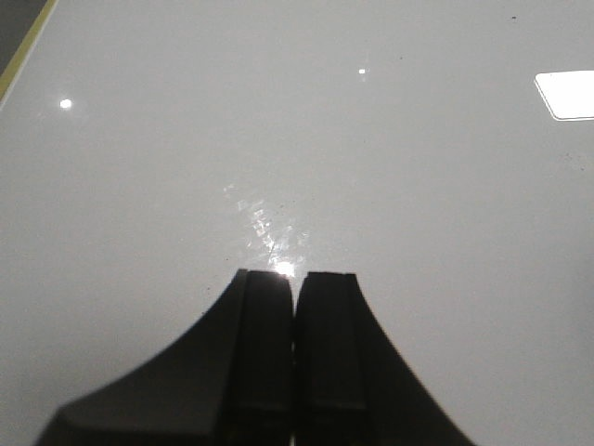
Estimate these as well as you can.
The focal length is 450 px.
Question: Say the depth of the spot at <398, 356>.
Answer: 85 millimetres.

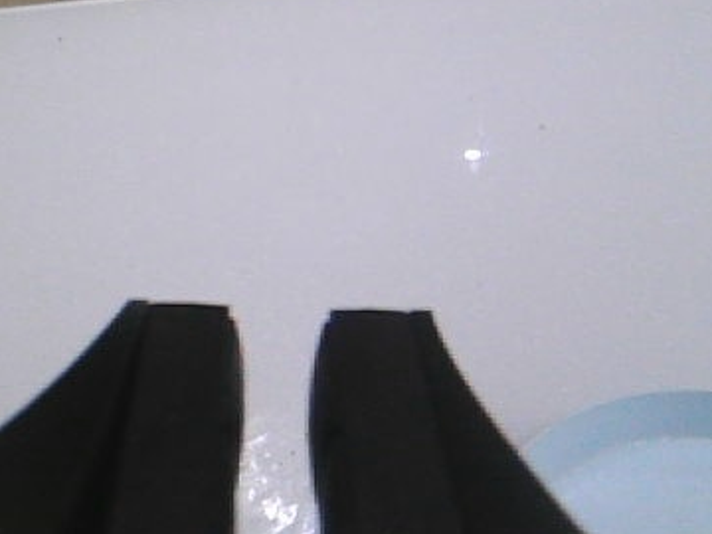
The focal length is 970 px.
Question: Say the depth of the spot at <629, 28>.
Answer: 671 millimetres.

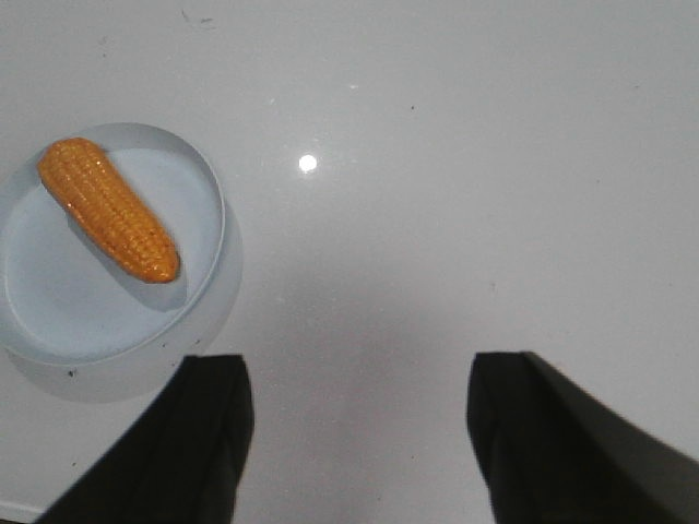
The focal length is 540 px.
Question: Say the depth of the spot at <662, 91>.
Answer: 395 millimetres.

